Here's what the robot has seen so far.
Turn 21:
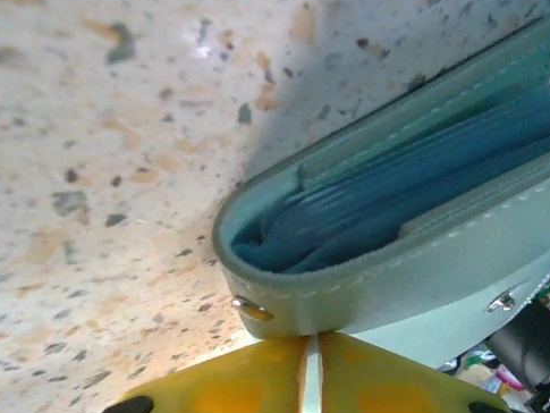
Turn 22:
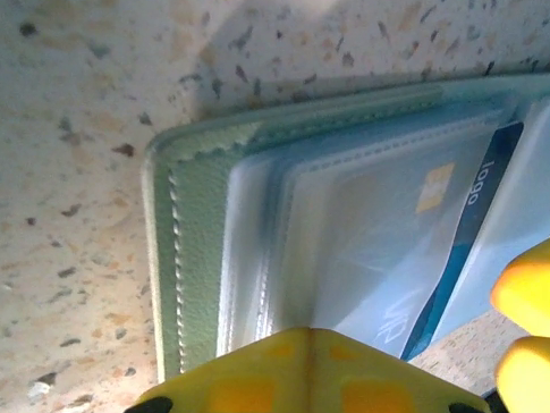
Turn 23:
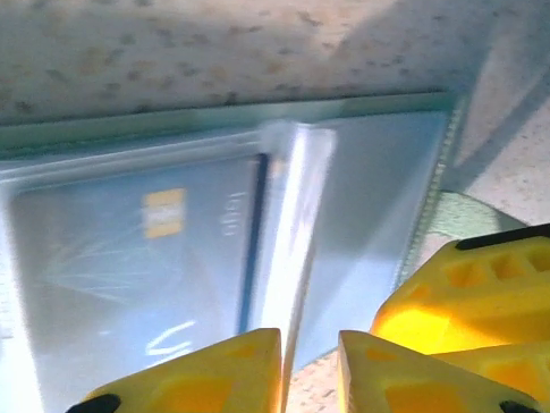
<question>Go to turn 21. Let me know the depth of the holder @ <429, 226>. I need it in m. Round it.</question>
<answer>I'd estimate 0.06 meters.</answer>
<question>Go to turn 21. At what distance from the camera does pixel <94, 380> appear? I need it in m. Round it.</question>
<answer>That's 0.08 meters.</answer>
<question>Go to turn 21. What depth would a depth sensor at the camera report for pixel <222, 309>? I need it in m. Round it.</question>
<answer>It's roughly 0.08 meters from the lens.</answer>
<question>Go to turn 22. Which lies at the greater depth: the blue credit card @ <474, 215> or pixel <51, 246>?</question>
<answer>The blue credit card @ <474, 215>.</answer>
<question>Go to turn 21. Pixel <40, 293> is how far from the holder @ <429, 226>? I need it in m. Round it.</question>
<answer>Looks like 0.05 meters.</answer>
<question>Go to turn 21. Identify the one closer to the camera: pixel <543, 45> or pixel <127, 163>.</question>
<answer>The nearer one is pixel <127, 163>.</answer>
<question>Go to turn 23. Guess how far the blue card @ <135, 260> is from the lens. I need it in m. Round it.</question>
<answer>Roughly 0.09 meters.</answer>
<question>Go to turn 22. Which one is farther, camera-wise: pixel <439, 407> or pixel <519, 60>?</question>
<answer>pixel <519, 60></answer>
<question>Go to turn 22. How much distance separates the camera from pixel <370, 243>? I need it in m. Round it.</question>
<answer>Looks like 0.09 meters.</answer>
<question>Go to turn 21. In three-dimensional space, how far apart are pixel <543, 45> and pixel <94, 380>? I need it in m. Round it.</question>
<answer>About 0.09 meters, straight-line.</answer>
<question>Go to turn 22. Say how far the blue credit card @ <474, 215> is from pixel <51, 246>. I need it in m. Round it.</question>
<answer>It's about 0.09 meters.</answer>
